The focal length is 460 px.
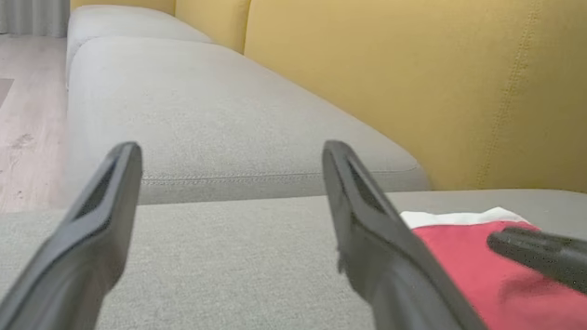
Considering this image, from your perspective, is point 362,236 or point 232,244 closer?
point 362,236

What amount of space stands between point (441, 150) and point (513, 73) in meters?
0.173

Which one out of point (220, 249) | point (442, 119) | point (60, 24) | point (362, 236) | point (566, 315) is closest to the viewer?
point (362, 236)

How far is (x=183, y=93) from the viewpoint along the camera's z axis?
0.850 metres

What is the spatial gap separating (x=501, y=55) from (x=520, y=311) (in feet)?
1.819

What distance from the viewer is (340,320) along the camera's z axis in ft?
1.038

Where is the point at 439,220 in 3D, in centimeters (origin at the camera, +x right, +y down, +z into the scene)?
(10.8, 4.1, 36.2)

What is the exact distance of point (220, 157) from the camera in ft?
2.123

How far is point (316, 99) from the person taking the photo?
1045 millimetres

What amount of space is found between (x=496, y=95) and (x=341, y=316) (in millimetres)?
568

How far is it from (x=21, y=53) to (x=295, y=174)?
2.599 meters

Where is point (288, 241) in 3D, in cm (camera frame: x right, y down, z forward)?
(-0.5, 6.6, 40.6)

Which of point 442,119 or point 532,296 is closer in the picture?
point 532,296

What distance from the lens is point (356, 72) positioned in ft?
3.457

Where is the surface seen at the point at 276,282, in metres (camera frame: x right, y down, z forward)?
(-0.013, 0.085, 0.342)

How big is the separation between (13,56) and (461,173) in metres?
2.640

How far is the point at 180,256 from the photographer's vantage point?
356 mm

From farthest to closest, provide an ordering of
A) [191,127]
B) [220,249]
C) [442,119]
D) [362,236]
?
1. [442,119]
2. [191,127]
3. [220,249]
4. [362,236]

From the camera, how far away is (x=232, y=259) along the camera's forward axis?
0.362 m

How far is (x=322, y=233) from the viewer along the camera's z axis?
427 millimetres

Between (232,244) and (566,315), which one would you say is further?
(232,244)

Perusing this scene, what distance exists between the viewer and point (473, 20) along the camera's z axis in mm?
783

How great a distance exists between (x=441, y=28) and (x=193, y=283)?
0.701 m
